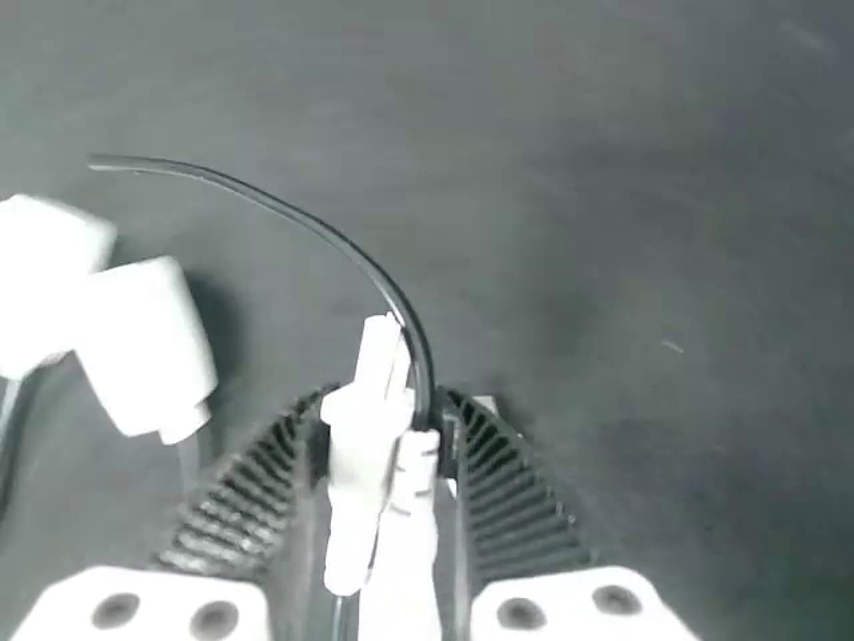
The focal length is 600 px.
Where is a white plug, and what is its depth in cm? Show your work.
Pixel: (140, 341)
Edges: (113, 270), (177, 440)
Size in the image = sqrt((177 - 113)^2 + (440 - 270)^2) = 182 px
True size: about 6.0 cm
Distance from the camera = focal length * true size / size in the image = 600 * 6.0 / 182 = 19.8 cm
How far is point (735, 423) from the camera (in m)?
0.185
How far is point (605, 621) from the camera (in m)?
0.074
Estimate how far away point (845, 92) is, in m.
0.175
